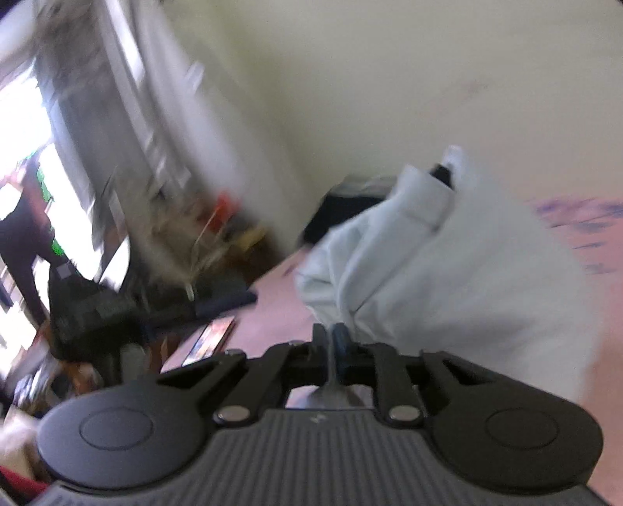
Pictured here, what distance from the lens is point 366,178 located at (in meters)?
0.658

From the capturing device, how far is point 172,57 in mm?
638

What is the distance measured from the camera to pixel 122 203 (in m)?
0.691

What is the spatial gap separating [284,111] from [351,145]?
230 millimetres

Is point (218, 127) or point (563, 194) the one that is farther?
point (218, 127)

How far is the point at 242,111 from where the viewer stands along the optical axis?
741 millimetres

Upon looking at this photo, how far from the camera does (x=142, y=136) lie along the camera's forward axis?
1010 mm

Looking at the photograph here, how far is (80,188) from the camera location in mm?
1411

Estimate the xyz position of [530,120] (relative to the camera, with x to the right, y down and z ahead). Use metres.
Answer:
(0.317, -0.209, 0.312)

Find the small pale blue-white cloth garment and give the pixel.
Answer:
[448, 273]

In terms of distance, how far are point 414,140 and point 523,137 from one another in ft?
0.704

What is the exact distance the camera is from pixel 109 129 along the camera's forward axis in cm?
142.1

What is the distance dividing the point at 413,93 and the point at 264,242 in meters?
0.580

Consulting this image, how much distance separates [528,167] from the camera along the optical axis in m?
0.363

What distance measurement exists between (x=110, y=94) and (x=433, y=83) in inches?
81.64

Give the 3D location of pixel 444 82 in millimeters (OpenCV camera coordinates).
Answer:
(204, -292, 381)

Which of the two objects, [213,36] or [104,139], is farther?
[104,139]

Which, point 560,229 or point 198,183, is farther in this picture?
point 198,183
